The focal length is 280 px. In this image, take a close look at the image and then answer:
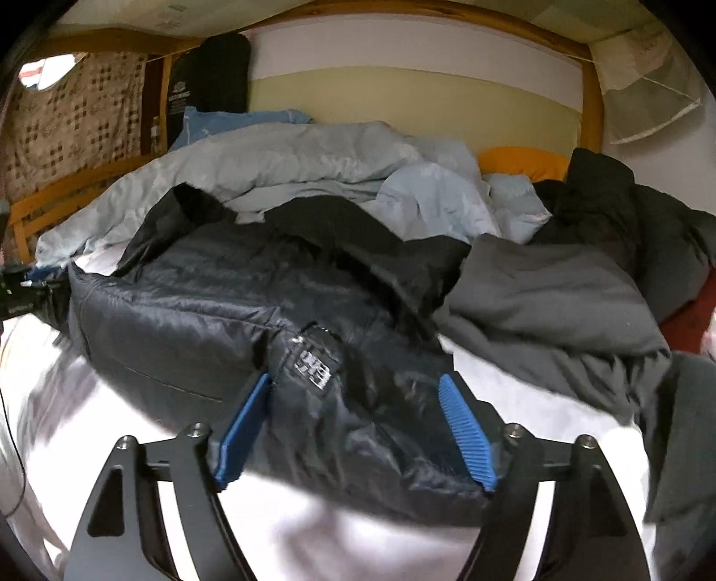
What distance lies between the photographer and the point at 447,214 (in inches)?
21.65

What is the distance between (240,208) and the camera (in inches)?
25.87

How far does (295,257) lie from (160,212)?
372 millimetres

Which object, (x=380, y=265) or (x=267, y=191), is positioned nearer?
(x=380, y=265)

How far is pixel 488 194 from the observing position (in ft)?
2.130

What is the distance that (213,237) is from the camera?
1.429 ft

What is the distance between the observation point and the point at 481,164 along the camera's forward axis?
0.790 meters

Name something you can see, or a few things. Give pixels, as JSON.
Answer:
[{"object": "white-printed label", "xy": [316, 362]}]

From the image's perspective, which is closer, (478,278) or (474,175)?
(478,278)

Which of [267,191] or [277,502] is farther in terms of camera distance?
[267,191]

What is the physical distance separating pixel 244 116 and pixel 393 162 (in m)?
0.742

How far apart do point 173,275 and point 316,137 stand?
628mm

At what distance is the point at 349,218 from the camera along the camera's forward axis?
0.465 m

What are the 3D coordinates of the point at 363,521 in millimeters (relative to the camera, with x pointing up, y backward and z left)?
(-145, -140, -4)

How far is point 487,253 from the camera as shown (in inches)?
12.15

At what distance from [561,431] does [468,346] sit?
13.3 cm

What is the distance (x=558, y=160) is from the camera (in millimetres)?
666

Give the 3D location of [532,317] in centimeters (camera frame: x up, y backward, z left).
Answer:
(-1.4, -23.1, -17.1)
